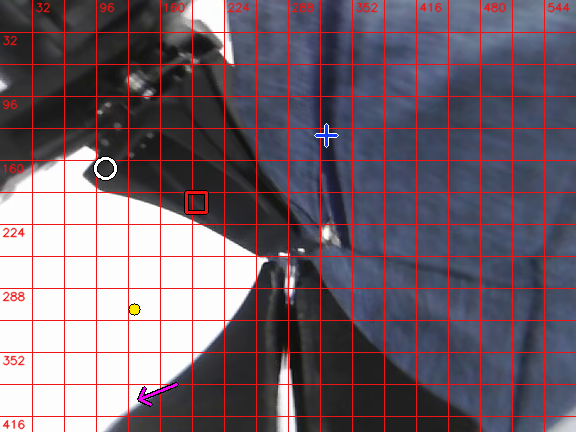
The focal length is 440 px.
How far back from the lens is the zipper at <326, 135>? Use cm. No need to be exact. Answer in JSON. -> {"answer_cm": 12}
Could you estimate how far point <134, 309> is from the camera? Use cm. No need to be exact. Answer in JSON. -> {"answer_cm": 30}
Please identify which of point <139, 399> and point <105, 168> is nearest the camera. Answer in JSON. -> {"answer": "point <105, 168>"}
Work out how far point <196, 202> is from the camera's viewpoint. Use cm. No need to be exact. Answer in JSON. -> {"answer_cm": 17}
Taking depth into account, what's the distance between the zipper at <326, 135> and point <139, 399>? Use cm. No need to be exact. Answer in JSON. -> {"answer_cm": 20}
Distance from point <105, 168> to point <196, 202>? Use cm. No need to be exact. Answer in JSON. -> {"answer_cm": 3}
